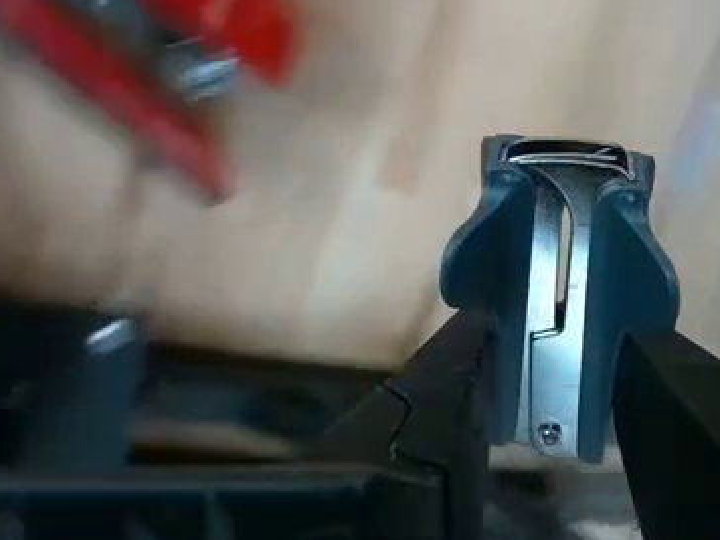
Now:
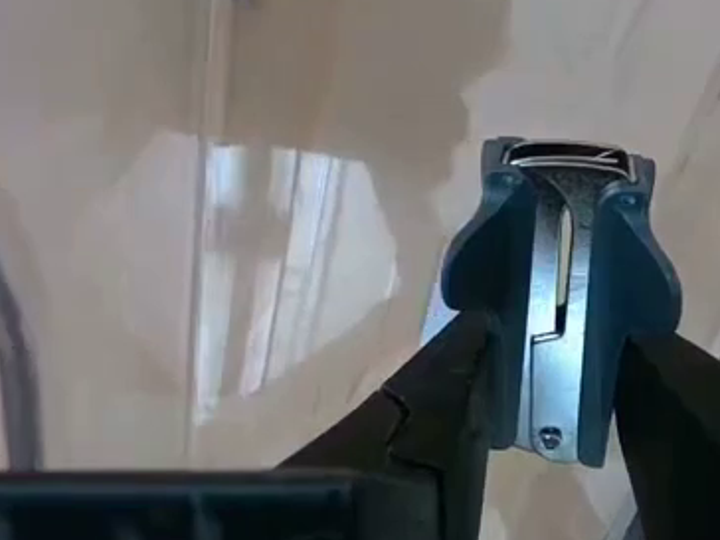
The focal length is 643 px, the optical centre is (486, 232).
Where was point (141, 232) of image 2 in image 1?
[568, 66]
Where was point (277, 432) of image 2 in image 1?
hidden
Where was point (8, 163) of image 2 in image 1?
[529, 18]
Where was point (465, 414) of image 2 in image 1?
on the gripper
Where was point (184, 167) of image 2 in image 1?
[599, 32]
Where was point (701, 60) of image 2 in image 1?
out of view
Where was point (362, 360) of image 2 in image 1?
hidden
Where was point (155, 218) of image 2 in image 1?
[577, 59]
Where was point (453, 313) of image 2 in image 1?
on the gripper
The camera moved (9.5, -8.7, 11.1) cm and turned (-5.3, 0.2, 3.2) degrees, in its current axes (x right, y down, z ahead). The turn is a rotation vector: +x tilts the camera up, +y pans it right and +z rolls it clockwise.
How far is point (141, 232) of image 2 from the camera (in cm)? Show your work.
Match in image 1: (568, 66)
Lens distortion: small
Without the rotation = (568, 66) rotated by (5.3, -0.2, -3.2) degrees = (557, -4)
Shift in x = 557 - 141 = 416 px
Pixels from centre = 557 - 486 = 71 px
Depth = (focal length * move right - pixels from centre * move ahead) / shift = (643 * 9.5 - 71 * 11.1) / 416 = (6108.5 - 788.1) / 416 = 5320.4 / 416 = 12.8 cm
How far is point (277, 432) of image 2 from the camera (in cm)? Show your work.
Match in image 1: hidden, so can't triangulate
Depth by eye ~ 16.3 cm
